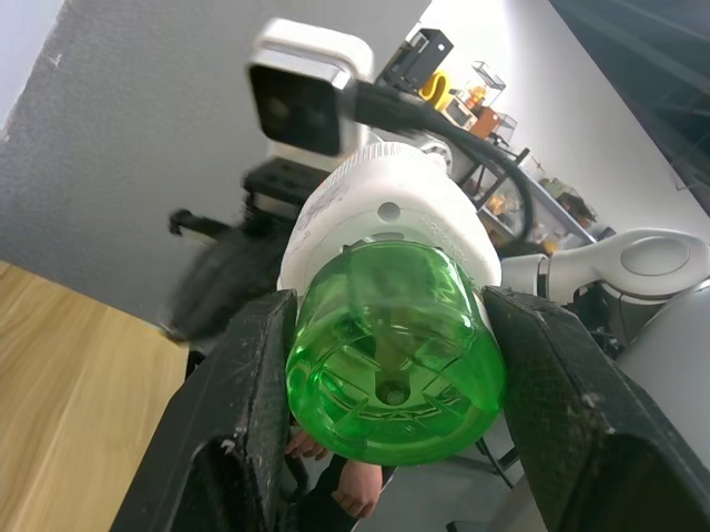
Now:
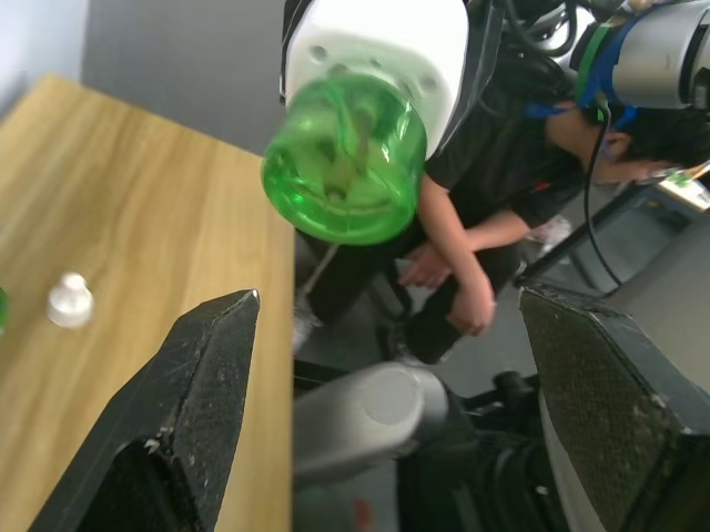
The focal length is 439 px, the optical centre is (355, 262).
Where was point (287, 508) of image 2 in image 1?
out of view
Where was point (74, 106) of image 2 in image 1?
out of view
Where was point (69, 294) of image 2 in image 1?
out of view
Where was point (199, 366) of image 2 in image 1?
on the gripper
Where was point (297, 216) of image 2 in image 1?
moved
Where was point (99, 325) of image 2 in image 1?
out of view
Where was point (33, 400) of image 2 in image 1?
out of view
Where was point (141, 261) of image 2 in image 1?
out of view
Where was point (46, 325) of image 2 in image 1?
out of view
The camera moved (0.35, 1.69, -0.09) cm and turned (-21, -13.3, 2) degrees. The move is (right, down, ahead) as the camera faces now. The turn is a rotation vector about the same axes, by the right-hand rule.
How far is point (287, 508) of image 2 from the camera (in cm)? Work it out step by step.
Same point in image 1: out of view, so can't triangulate
Depth by eye ~ 31.1 cm
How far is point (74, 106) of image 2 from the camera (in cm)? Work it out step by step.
Same point in image 1: out of view, so can't triangulate
Depth by eye ~ 47.7 cm
